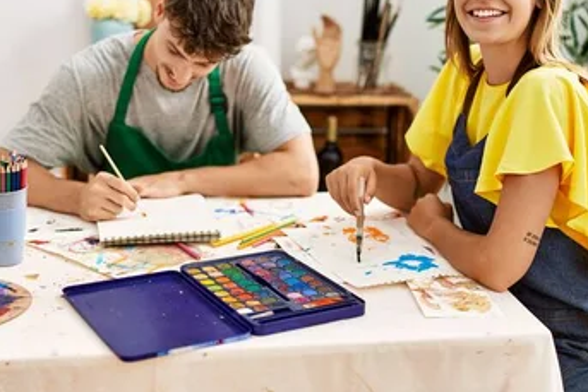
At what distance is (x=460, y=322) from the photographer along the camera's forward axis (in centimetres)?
139

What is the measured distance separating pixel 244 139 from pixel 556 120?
0.94 meters

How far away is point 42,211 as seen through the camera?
6.16 feet

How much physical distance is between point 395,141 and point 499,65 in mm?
1519

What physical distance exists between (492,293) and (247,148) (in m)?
0.92

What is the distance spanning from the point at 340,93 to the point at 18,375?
81.3 inches

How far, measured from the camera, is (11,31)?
3255 mm

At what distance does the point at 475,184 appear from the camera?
66.7 inches

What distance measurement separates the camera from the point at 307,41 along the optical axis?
317 centimetres

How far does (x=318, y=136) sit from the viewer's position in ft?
10.5

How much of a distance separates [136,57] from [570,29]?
155 centimetres

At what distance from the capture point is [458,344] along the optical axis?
135cm

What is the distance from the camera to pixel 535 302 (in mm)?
1650

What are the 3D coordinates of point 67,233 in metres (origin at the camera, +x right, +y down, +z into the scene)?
(-0.41, 0.07, 1.74)

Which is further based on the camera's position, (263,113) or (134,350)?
(263,113)

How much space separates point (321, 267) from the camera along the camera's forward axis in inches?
62.4

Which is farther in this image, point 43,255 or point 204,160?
point 204,160

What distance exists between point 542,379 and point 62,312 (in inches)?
27.6

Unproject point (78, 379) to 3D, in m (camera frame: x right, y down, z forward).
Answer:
(-0.28, 0.24, 1.26)

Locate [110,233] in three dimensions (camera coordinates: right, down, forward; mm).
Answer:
(-321, 66, 1681)

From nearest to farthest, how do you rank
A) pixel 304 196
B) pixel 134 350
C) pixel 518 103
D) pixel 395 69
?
1. pixel 134 350
2. pixel 518 103
3. pixel 304 196
4. pixel 395 69

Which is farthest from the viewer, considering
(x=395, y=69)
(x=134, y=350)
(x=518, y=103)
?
(x=395, y=69)

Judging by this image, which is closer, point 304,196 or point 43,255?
point 43,255
